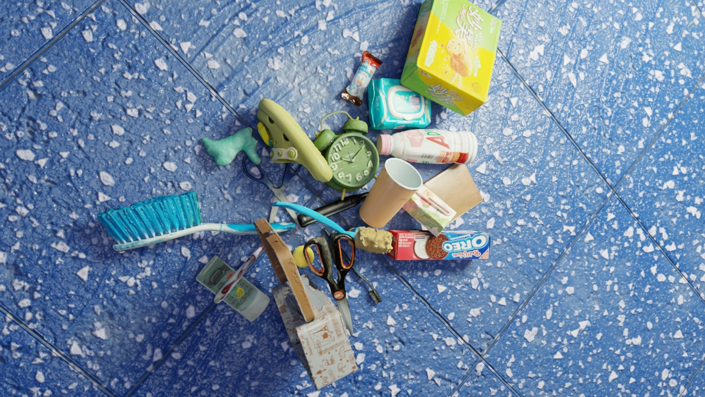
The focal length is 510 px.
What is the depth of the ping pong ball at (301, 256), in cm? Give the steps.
Edges: (303, 245), (303, 267)
True size parallel to the image plane: about 4.2 cm
Apparent size = 267 - 245 = 22 px
Distance = focal length * true size / apparent size = 510 * 4.2 / 22 = 97.4 cm
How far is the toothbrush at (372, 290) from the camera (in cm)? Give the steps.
Edges: (326, 229), (378, 303)
True size parallel to the image plane: about 17.7 cm
Apparent size = sqrt((378 - 326)^2 + (303 - 229)^2) = 90 px
Distance = focal length * true size / apparent size = 510 * 17.7 / 90 = 100.3 cm
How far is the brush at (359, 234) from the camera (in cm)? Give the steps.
Edges: (272, 204), (392, 240)
True size parallel to the image plane: about 23.2 cm
Apparent size = sqrt((392 - 272)^2 + (240 - 204)^2) = 125 px
Distance = focal length * true size / apparent size = 510 * 23.2 / 125 = 94.7 cm
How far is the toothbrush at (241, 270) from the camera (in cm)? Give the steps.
Edges: (263, 246), (214, 302)
True size parallel to the image plane: about 13.5 cm
Apparent size = sqrt((263 - 214)^2 + (302 - 246)^2) = 74 px
Distance = focal length * true size / apparent size = 510 * 13.5 / 74 = 93.0 cm
